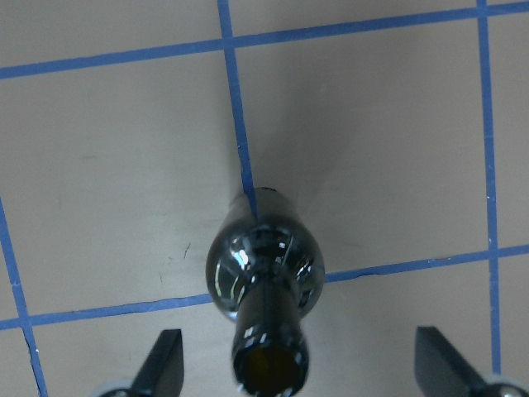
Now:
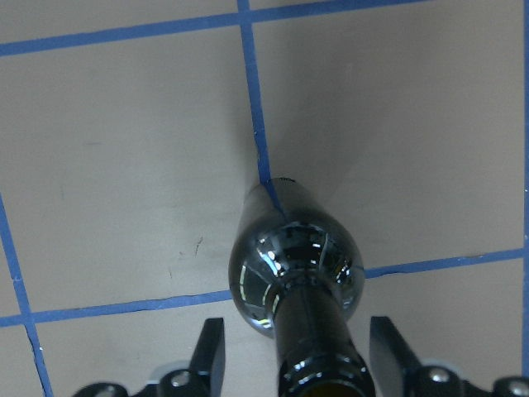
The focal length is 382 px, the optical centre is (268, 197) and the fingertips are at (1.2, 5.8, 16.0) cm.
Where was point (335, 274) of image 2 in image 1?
[296, 270]
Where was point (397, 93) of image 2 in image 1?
[368, 110]
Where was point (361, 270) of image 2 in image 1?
[321, 269]
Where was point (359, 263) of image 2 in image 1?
[320, 262]
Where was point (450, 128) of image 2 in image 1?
[418, 141]
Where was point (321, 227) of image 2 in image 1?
[288, 230]
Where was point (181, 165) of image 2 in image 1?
[171, 176]
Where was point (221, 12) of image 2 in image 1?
[206, 39]
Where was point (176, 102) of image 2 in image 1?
[166, 119]
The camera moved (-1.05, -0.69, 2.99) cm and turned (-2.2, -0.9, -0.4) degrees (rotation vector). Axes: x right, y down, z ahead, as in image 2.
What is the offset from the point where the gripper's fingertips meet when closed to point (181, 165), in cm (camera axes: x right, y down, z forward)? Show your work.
Match in image 1: (171, 176)
Lens distortion: small
Corrected for the turn = (171, 176) rotated by (2.2, 0.9, 0.4) degrees = (177, 161)
Shift in x = 177 - 181 = -4 px, too small to triangulate
Depth ≈ 33.8 cm
Right of the camera = (x - centre x) × depth / focal length = (181 - 268) × 33.8 / 382 = -7.7 cm
Down from the camera = (y - centre y) × depth / focal length = (165 - 197) × 33.8 / 382 = -2.8 cm
Offset = (right, down, depth) - fingertips = (-7.7, -2.8, 33.8) - (1.2, 5.8, 16.0) = (-8.9, -8.6, 17.8) cm
Between the fingers? no
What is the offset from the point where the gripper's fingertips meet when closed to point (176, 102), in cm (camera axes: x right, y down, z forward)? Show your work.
Match in image 1: (166, 119)
Lens distortion: small
Corrected for the turn = (166, 119) rotated by (2.2, 0.9, 0.4) degrees = (172, 103)
Shift in x = 172 - 176 = -4 px, too small to triangulate
Depth ≈ 32.7 cm
Right of the camera = (x - centre x) × depth / focal length = (176 - 268) × 32.7 / 382 = -7.9 cm
Down from the camera = (y - centre y) × depth / focal length = (102 - 197) × 32.7 / 382 = -8.1 cm
Offset = (right, down, depth) - fingertips = (-7.9, -8.1, 32.7) - (1.2, 5.8, 16.0) = (-9.1, -13.9, 16.7) cm
Between the fingers? no
